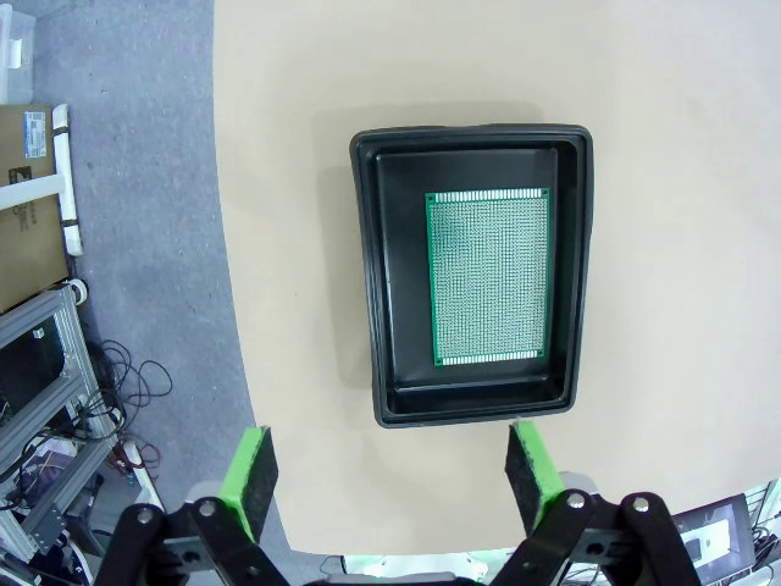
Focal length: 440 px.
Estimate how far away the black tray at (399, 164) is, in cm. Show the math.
Physical span: about 13.4 cm
Edge pixels: (366, 279), (586, 266)
Span in the image = sqrt((586 - 366)^2 + (279 - 266)^2) = 220 px
Distance from the camera = focal length * physical span / span in the image = 440 * 13.4 / 220 = 26.8 cm
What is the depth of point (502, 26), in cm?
22.6
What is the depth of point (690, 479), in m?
0.36
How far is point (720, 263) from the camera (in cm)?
27.5
